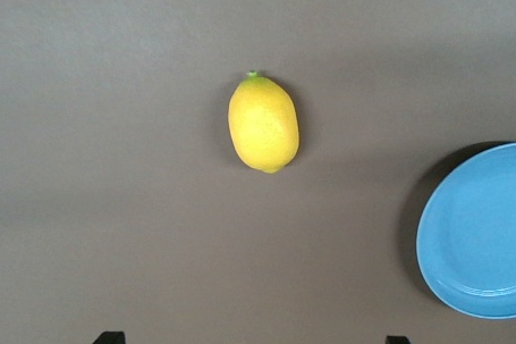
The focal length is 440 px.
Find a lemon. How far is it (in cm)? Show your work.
Position in the image: (261, 115)
Opposite edges: (255, 71), (270, 172)
Apparent size = sqrt((270 - 255)**2 + (172 - 71)**2) = 102 px
Real size ~ 9.3 cm
Depth = focal length * real size / apparent size = 440 * 9.3 / 102 = 40.1 cm
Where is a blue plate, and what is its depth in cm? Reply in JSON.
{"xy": [513, 226], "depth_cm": 46.7}
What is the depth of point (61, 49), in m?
0.414
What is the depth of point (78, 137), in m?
0.441
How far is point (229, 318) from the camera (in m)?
0.509
